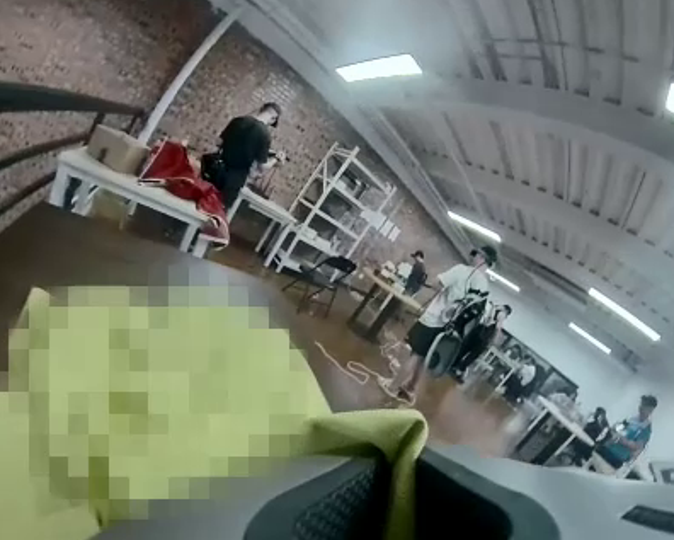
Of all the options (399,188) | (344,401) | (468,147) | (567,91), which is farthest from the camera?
(399,188)

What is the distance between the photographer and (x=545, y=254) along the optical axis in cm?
367.6

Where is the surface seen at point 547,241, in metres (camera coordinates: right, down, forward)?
(3.631, -0.639, 3.599)

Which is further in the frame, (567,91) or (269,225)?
(269,225)

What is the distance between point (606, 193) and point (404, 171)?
3.33m

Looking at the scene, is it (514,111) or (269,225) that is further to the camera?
(269,225)

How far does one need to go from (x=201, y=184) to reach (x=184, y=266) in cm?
79.3

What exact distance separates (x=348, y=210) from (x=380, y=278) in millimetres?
1526

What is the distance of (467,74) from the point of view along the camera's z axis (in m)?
2.03

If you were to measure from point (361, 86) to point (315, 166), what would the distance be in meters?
1.30

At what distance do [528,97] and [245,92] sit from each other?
305.6 centimetres

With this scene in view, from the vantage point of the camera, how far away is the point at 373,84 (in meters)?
3.15

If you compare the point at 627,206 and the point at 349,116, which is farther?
the point at 349,116

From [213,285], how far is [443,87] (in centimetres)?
283.2

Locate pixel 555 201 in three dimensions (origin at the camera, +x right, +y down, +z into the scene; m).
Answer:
(2.661, -0.971, 2.487)

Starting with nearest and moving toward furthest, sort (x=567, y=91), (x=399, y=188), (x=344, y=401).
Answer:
(x=344, y=401), (x=567, y=91), (x=399, y=188)

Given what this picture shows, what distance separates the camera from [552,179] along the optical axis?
2.35m

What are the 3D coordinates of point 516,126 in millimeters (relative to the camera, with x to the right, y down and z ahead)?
(1785, -1604, 2163)

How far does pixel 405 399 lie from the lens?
2.25 metres

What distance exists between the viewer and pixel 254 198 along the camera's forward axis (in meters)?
3.14

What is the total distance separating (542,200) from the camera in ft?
8.63

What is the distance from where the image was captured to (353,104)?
11.863 ft

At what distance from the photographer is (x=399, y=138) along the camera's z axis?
3.64m
